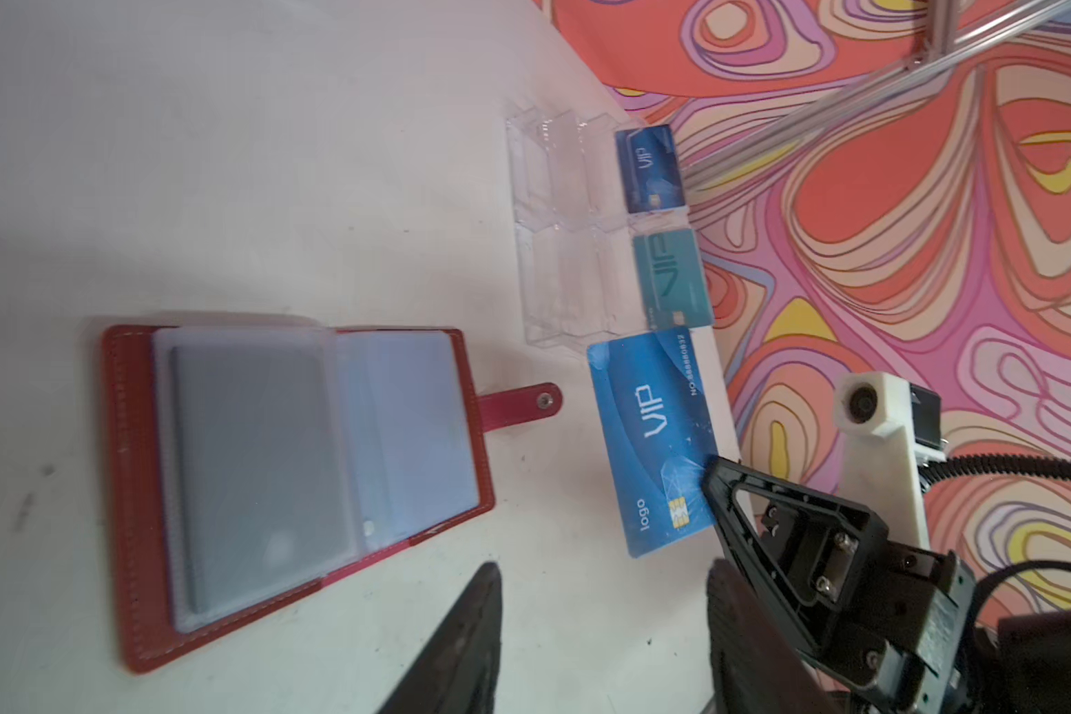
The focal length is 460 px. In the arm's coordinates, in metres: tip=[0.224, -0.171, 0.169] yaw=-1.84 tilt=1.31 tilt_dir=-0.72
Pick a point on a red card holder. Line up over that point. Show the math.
Red card holder: at (154, 641)
Going straight down, the gripper lands at: (243, 615)
Gap right in the picture ≈ -0.021 m
Gap up in the picture ≈ -0.007 m
Picture right, in the arm's axes = (cos(yaw), sin(yaw)) = (cos(-1.84), sin(-1.84)) = (-0.266, -0.964)
Picture up, in the arm's axes = (-sin(yaw), cos(yaw)) = (0.964, -0.266)
Move = gap right · picture right + gap up · picture up = -0.021 · (-0.266, -0.964) + (-0.007) · (0.964, -0.266) = (-0.001, 0.022) m
New position = tip + move = (0.224, -0.171) + (-0.001, 0.022) = (0.223, -0.149) m
Distance to move = √((-0.001)² + 0.022²) = 0.022 m
Lined up before the move (within 0.02 m)? 0.022 ≥ 0.02, so no
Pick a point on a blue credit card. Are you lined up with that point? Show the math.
Blue credit card: at (645, 369)
Going straight down, the gripper lands at: (243, 615)
Gap right in the picture ≈ 0.070 m
Gap up in the picture ≈ 0.087 m
Picture right, in the arm's axes = (cos(yaw), sin(yaw)) = (cos(-1.84), sin(-1.84)) = (-0.266, -0.964)
Picture up, in the arm's axes = (-sin(yaw), cos(yaw)) = (0.964, -0.266)
Move = gap right · picture right + gap up · picture up = 0.070 · (-0.266, -0.964) + 0.087 · (0.964, -0.266) = (0.065, -0.091) m
New position = tip + move = (0.224, -0.171) + (0.065, -0.091) = (0.289, -0.262) m
Distance to move = √(0.065² + (-0.091)²) = 0.112 m
Lined up (within 0.02 m)? 0.112 ≥ 0.02, so no
